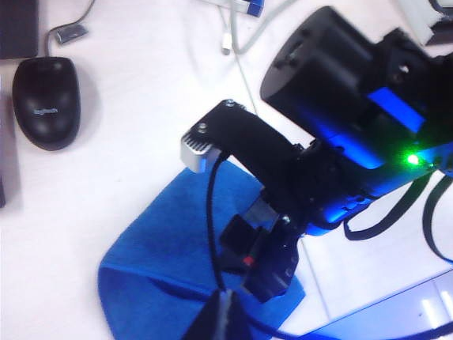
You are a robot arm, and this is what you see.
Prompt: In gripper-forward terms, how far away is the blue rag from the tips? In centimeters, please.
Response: 17.7 centimetres

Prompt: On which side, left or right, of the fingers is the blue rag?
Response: left

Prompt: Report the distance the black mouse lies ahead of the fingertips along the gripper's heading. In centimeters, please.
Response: 27.7 centimetres

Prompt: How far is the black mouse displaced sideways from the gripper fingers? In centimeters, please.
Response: left: 20.9 centimetres

